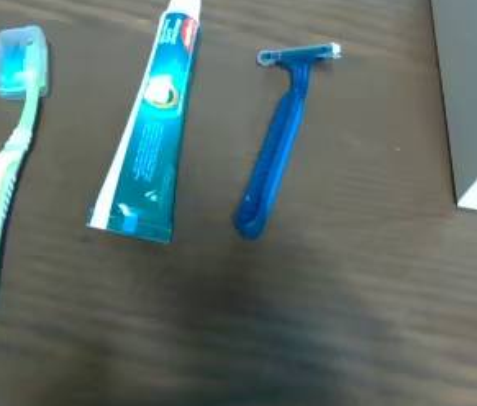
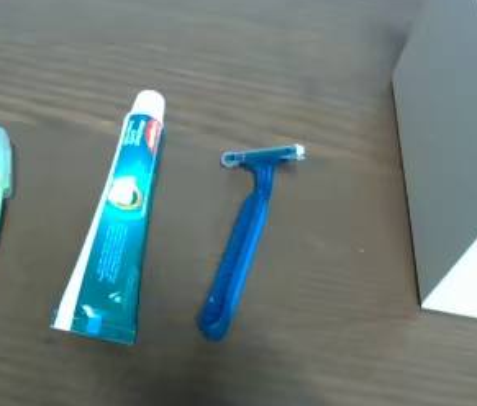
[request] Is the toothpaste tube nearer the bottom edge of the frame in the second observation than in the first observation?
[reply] yes
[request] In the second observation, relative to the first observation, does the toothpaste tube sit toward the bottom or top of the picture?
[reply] bottom
